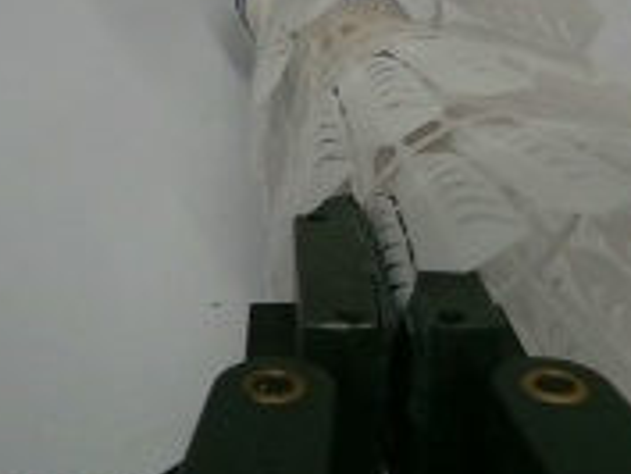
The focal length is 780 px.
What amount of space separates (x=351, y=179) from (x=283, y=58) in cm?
3.8

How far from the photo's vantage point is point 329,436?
64mm

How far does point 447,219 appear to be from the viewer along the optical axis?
0.101 metres

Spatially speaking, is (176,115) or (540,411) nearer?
(540,411)

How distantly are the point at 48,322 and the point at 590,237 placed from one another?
9.4cm

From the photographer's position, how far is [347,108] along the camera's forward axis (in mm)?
124

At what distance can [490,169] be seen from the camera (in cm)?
11.3

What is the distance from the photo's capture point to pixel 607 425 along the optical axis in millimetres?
66

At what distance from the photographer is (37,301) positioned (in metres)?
0.143

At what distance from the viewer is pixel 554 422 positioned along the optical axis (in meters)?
0.066

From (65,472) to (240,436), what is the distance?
2.89 inches

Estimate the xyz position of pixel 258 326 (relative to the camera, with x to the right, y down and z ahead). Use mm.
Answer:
(-6, 10, 87)

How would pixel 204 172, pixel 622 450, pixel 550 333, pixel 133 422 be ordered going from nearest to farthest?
pixel 622 450 < pixel 550 333 < pixel 133 422 < pixel 204 172

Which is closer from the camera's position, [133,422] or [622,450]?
[622,450]

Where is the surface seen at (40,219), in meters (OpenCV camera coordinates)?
(-0.055, -0.004, 0.153)

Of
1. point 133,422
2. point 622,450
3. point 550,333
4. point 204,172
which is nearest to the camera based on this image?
point 622,450

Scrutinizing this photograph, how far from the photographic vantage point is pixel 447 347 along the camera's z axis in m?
0.076

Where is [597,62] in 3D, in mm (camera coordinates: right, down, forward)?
(63, -39, 173)

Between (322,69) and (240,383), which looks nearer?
(240,383)

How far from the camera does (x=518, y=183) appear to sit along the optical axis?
0.113 metres

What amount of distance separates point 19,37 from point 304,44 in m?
0.081

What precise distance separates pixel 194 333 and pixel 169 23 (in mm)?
83

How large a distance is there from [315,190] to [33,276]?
2.42 inches
